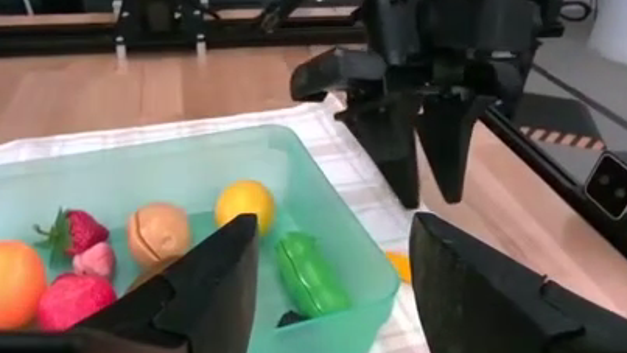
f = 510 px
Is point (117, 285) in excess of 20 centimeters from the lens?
yes
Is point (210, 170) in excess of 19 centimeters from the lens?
yes
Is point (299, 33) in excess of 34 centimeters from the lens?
yes
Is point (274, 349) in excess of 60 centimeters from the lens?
no
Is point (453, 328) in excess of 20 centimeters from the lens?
no
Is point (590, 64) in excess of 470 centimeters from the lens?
no
